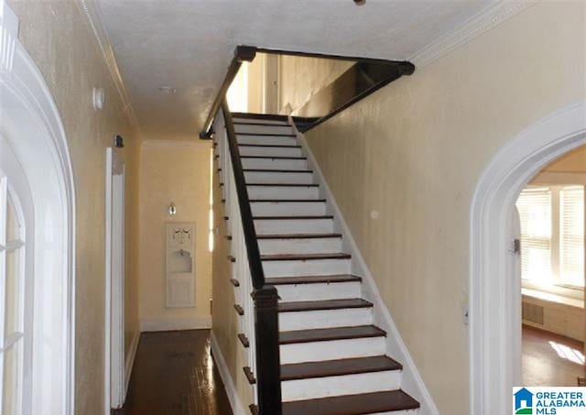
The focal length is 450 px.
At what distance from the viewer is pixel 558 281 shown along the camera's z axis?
691 cm

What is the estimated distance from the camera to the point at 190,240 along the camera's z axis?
6359 millimetres

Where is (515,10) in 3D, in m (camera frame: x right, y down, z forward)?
(1.02, -0.90, 2.06)

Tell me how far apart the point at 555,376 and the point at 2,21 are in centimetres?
557

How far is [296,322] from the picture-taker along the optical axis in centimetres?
334

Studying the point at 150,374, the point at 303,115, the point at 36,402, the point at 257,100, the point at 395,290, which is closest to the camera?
the point at 36,402

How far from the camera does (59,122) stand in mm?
1610

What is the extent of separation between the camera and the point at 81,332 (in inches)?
81.6

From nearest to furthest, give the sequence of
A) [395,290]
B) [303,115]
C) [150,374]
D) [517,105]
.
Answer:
[517,105]
[395,290]
[150,374]
[303,115]

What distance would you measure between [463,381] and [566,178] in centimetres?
361

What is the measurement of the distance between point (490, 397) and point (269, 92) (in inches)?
253

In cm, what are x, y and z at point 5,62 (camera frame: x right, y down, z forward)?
(-70, -35, 110)

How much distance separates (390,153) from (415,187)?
443mm

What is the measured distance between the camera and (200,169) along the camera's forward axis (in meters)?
6.42

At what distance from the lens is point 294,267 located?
12.6 ft

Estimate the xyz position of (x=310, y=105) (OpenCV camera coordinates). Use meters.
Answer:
(0.22, -1.24, 5.50)

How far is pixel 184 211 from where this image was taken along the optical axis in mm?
6363

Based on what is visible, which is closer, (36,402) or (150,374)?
(36,402)

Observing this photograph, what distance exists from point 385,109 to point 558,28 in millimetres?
1575

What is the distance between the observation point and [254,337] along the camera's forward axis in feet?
8.41

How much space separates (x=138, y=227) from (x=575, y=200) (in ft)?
20.5

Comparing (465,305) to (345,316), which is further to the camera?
(345,316)

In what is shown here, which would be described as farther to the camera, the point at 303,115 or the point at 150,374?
the point at 303,115
